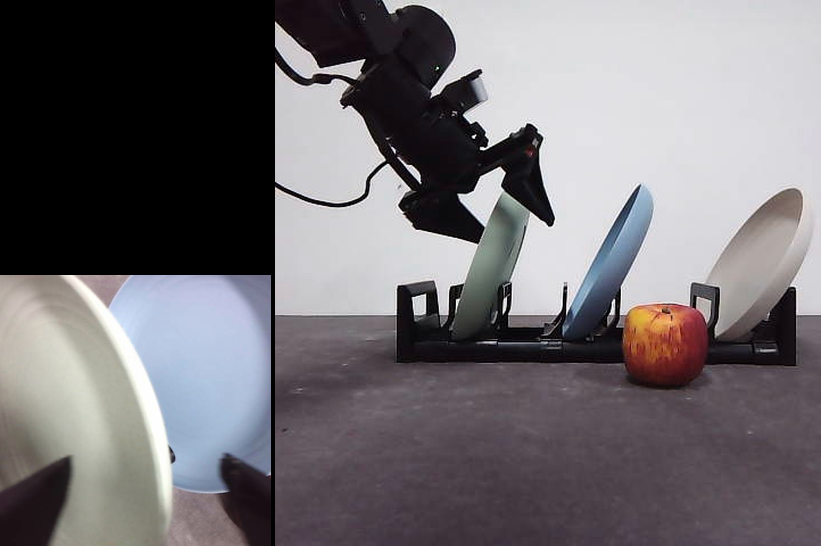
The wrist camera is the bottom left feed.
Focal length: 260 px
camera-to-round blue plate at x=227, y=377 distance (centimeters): 21
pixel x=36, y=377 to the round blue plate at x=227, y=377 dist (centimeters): 15
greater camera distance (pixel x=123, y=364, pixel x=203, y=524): pixel x=203, y=524
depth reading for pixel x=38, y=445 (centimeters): 19
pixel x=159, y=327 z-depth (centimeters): 24
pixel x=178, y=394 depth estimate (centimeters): 24
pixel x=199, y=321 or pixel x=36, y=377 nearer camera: pixel x=36, y=377
